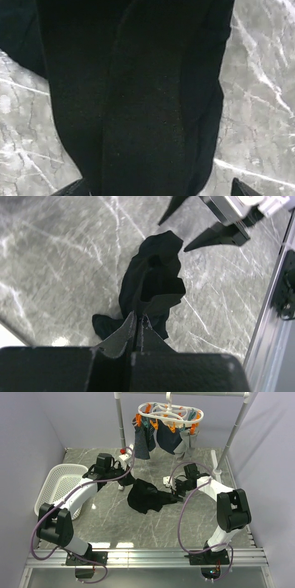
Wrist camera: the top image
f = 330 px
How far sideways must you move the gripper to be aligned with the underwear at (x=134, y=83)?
0.5 in left.
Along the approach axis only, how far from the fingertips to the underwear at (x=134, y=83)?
~2.2 in.
